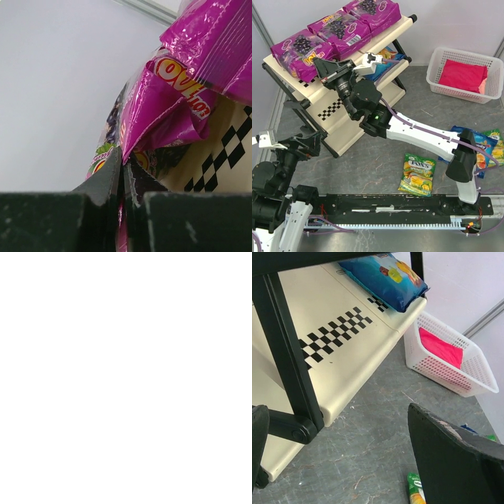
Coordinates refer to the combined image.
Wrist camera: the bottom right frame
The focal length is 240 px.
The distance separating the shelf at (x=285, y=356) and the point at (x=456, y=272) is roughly 81.2 centimeters.
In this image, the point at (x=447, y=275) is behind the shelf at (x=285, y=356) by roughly 66.2 centimeters.
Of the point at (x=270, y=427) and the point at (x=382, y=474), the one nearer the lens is the point at (x=270, y=427).
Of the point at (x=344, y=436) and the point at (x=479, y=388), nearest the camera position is the point at (x=344, y=436).
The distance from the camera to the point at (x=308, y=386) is 20.4 centimeters.
